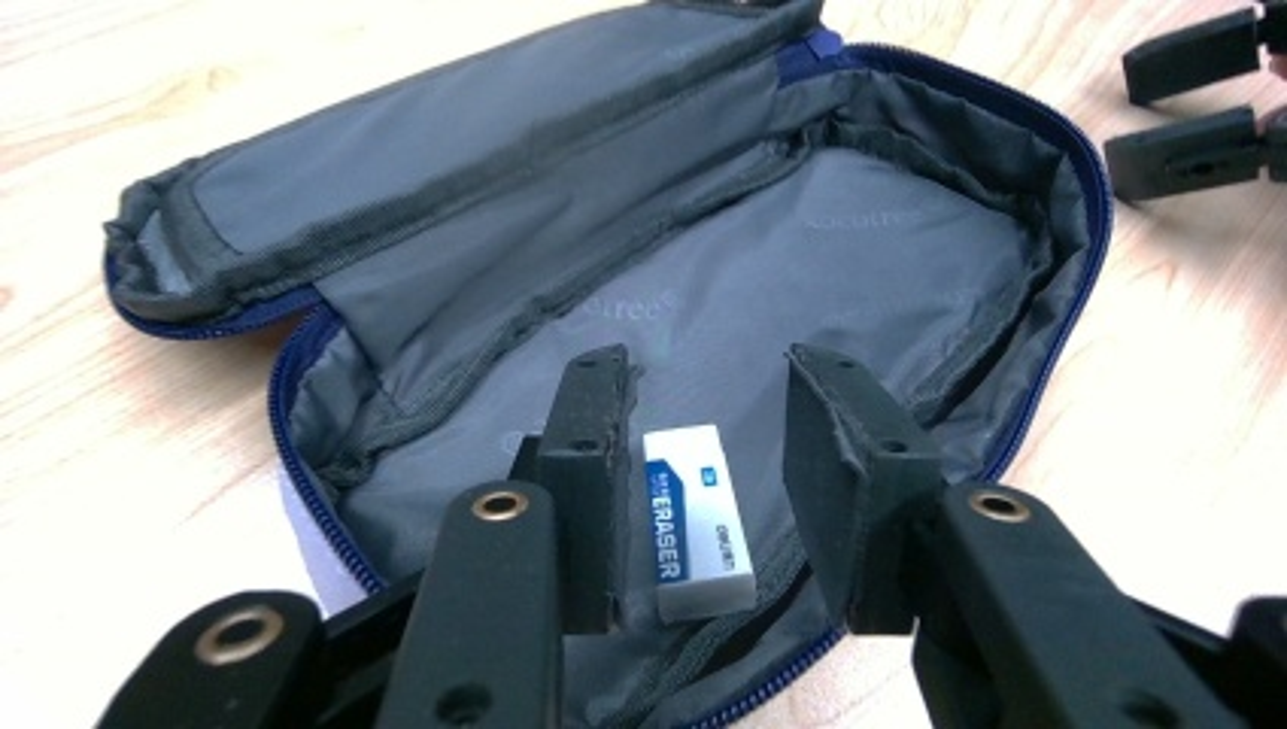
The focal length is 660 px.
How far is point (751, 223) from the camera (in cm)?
20.8
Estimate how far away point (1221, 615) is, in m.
0.16
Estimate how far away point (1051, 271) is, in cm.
17.9
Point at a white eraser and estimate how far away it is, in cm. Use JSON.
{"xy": [699, 539], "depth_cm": 12.9}
